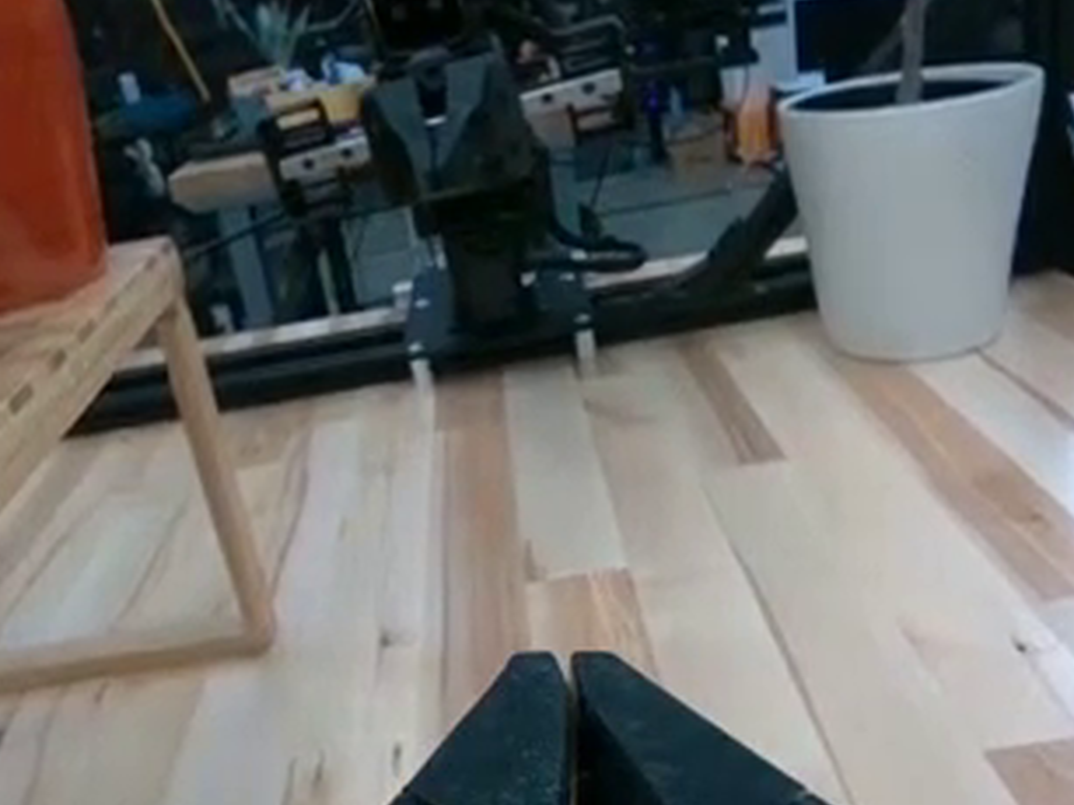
- Find the true width of the white pot.
- Somewhere near 11.8 cm.
- Range to the white pot?
- About 63.1 cm.
